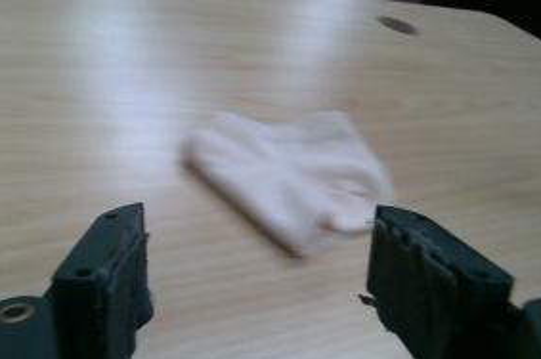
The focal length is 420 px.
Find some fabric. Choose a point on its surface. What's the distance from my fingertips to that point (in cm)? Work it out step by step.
Where the fingertips would meet: at (253, 256), depth ≈ 11.4 cm
Fabric: at (297, 172), depth ≈ 20.9 cm
Forward = object depth − fingertip depth = 20.9 − 11.4 = 9.5 cm
Right of the fingertips ≈ 3.0 cm
Down from the fingertips ≈ -3.6 cm
Distance = √(forward² + right² + down²) = √(9.5² + 3.0² + (-3.6)²) = 10.6 cm
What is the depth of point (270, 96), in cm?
28.1
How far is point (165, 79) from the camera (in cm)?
26.7
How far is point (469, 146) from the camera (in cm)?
29.4
